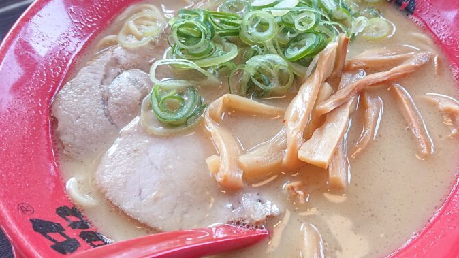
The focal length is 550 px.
The depth of the sliced pork seen at (171, 183) is 8 in.
Out of point (159, 180) and point (51, 29), the one further from the camera is point (51, 29).
In the real scene, point (51, 29) and the sliced pork seen at (171, 183) are separated by 4 in, point to point.
From the viewpoint of this photo, point (58, 182) is 8 in away.
